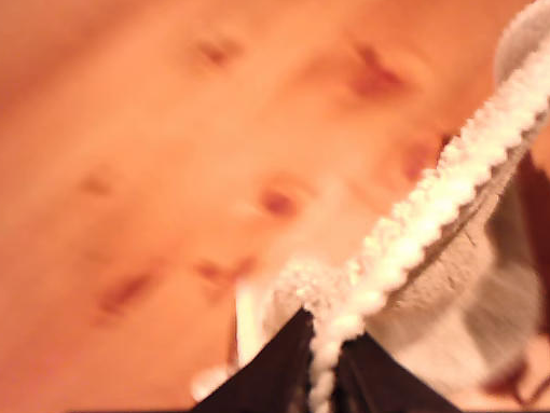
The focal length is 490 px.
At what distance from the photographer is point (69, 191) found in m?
0.379

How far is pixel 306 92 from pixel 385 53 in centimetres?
7.3

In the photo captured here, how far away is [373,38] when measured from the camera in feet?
1.309

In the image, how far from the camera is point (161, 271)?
34.3 centimetres

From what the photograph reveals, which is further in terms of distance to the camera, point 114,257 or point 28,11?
point 28,11

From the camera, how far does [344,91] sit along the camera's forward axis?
0.382 metres

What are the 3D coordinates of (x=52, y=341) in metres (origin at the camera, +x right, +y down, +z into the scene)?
(-0.146, 0.089, 0.334)

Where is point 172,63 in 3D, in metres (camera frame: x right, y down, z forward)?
(-0.085, -0.119, 0.415)

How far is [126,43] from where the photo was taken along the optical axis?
0.429 metres

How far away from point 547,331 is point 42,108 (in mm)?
409

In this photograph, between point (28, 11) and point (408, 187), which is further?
point (28, 11)

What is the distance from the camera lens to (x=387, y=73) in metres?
0.384

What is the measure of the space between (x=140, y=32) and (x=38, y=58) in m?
0.089

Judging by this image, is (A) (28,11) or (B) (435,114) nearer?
(B) (435,114)

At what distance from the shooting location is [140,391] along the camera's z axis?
31.2 centimetres

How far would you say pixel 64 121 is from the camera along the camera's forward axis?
405mm

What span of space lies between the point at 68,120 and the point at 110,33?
0.089m

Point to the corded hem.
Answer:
(458, 171)
